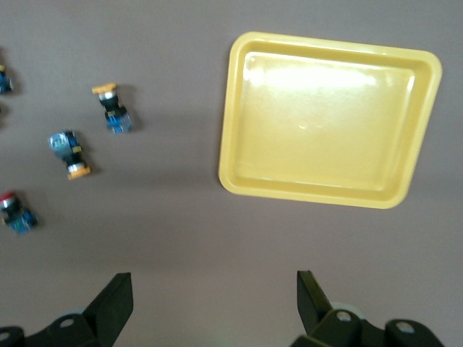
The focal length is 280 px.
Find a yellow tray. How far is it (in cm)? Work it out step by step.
Location: (325, 199)
Edge pixels: (223, 110), (425, 133)
Apparent size = √((425 - 223)² + (133 - 110)²) = 203 px
Real size ≈ 33.8 cm
Depth = focal length · real size / apparent size = 280 · 33.8 / 203 = 46.6 cm
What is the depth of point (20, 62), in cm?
46.6
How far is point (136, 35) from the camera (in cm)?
45.1
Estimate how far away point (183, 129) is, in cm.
49.1
